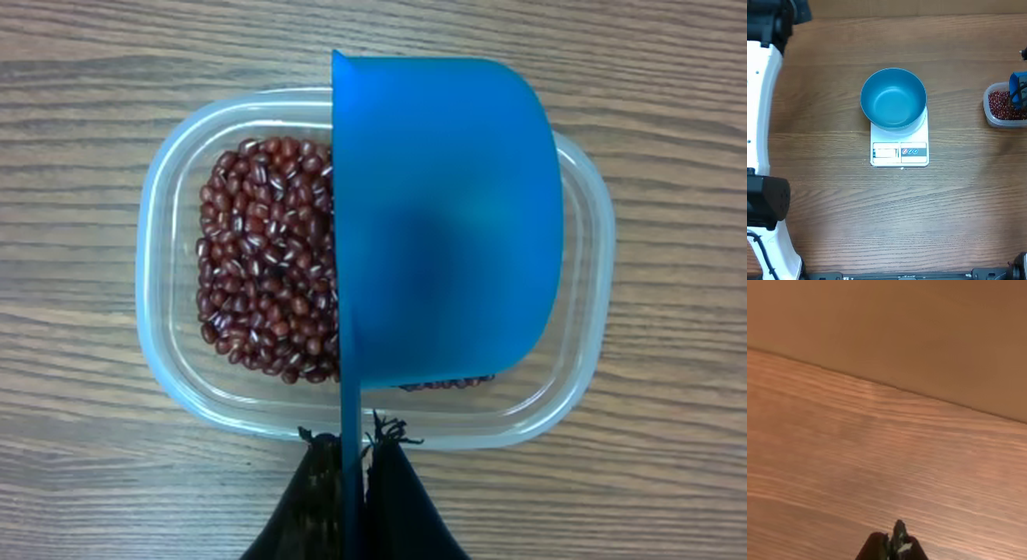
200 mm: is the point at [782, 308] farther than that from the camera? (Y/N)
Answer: Y
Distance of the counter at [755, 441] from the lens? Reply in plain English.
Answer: Judging by eye, the counter at [755, 441] is 433 mm from the camera.
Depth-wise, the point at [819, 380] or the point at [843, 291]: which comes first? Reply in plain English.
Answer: Of the point at [843, 291] and the point at [819, 380], the one nearer the lens is the point at [843, 291].
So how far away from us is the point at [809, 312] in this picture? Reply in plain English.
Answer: The camera is separated from the point at [809, 312] by 393 mm.
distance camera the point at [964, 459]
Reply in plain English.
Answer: Measured from the camera, the point at [964, 459] is 432 mm away.
